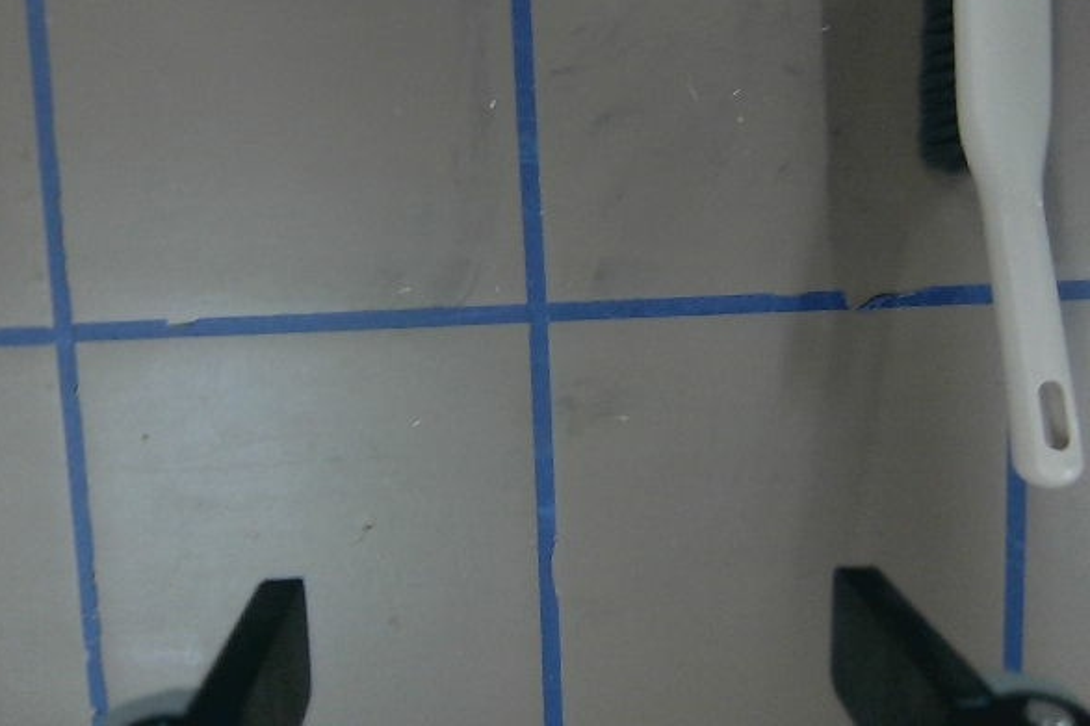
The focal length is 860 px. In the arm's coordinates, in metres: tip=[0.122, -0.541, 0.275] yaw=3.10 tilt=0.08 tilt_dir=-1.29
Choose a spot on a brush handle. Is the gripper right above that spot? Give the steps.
Brush handle: pixel (1042, 405)
Where the gripper would land: (543, 382)
Error right in the image ≈ 0.204 m
Error up in the image ≈ -0.003 m
Image right, in the arm's axes = (cos(yaw), sin(yaw)) = (cos(3.10), sin(3.10)) = (-0.999, 0.042)
Image up, in the arm's axes = (-sin(yaw), cos(yaw)) = (-0.042, -0.999)
Move = error right * image right + error up * image up = 0.204 * (-0.999, 0.042) + (-0.003) * (-0.042, -0.999) = (-0.204, 0.012) m
New position = tip + move = (0.122, -0.541) + (-0.204, 0.012) = (-0.082, -0.529) m
Length of the move = sqrt((-0.204)^2 + 0.012^2) = 0.204 m
Lined up (within 0.02 m)? 0.204 >= 0.02, so no
